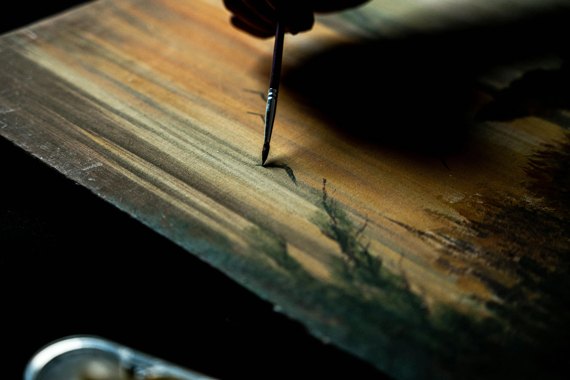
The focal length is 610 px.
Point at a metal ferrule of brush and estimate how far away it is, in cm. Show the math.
Location: (270, 113)
Edge pixels: (266, 142), (273, 89)
Apparent span = √((273 - 266)² + (142 - 89)²) = 53 px
Actual span ≈ 2.6 cm
Depth = focal length × actual span / apparent span = 610 × 2.6 / 53 = 29.9 cm
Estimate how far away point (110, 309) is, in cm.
26.7
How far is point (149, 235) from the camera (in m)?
0.266
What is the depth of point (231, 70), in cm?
35.4
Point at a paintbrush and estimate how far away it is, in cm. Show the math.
Location: (273, 88)
Edge pixels: (262, 165), (281, 21)
Apparent span = √((281 - 262)² + (165 - 21)²) = 145 px
Actual span ≈ 7.1 cm
Depth = focal length × actual span / apparent span = 610 × 7.1 / 145 = 29.9 cm
